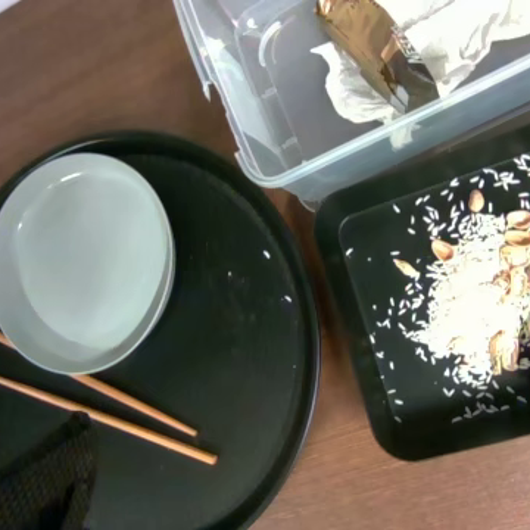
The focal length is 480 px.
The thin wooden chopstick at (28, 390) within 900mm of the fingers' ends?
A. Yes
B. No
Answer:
A.
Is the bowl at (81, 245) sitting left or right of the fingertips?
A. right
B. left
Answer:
B.
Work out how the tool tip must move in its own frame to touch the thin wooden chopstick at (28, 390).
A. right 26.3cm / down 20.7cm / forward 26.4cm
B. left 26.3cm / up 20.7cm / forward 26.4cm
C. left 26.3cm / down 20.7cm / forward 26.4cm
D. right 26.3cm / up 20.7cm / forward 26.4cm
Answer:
C.
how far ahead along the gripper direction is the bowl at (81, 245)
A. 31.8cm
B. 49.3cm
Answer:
A.
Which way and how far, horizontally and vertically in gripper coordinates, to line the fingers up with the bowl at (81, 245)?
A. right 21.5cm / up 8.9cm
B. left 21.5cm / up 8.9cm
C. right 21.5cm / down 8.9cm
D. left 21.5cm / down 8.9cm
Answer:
D.
